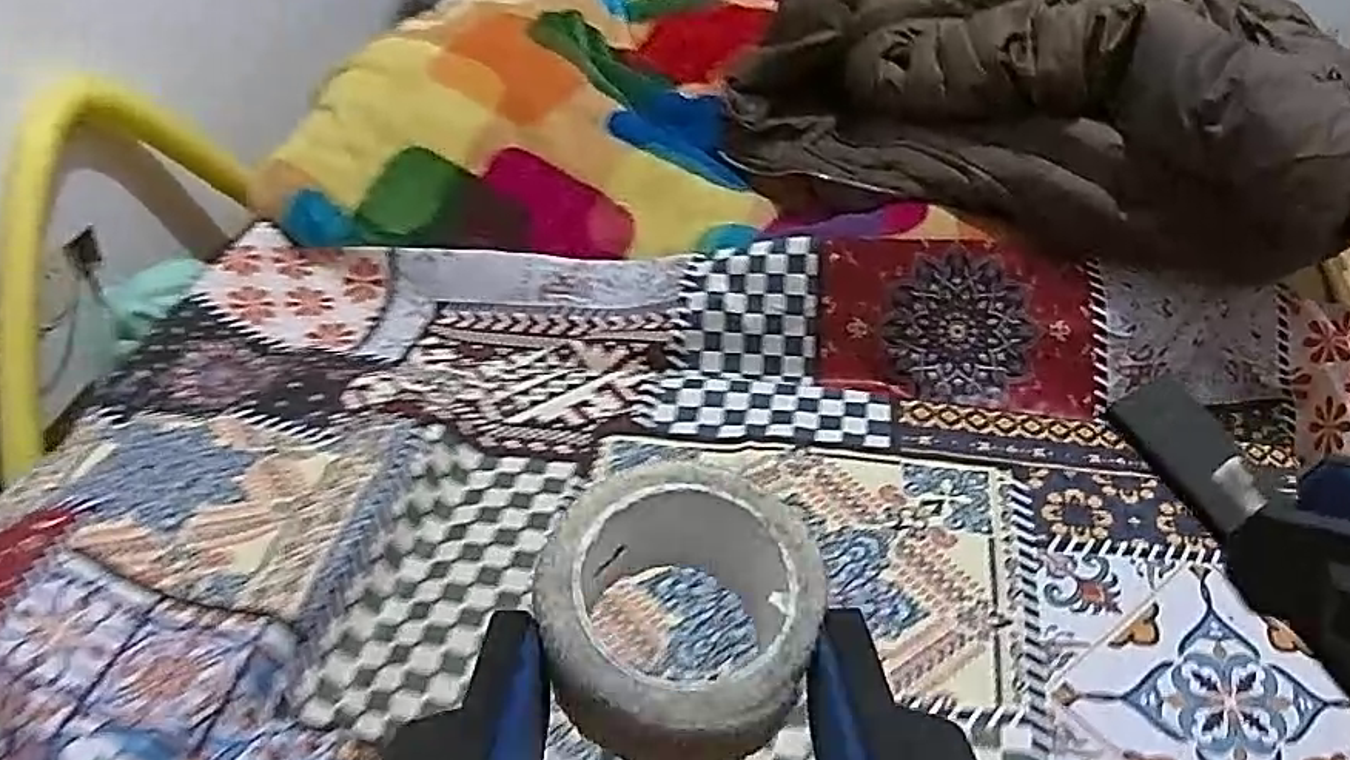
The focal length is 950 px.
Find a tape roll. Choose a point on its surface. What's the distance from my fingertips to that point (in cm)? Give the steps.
Where the fingertips would meet: at (679, 648), depth ≈ 13.1 cm
Tape roll: at (649, 517), depth ≈ 12.3 cm
Ahead = object depth - fingertip depth = 12.3 - 13.1 = -0.8 cm
Right of the fingertips ≈ -0.4 cm
Down from the fingertips ≈ -2.0 cm
Distance = √(ahead² + right² + down²) = √((-0.8)² + (-0.4)² + (-2.0)²) = 2.2 cm
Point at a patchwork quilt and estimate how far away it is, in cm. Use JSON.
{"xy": [187, 629], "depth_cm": 40.6}
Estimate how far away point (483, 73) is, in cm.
83.4
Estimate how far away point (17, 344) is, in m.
1.005
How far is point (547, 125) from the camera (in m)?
0.807
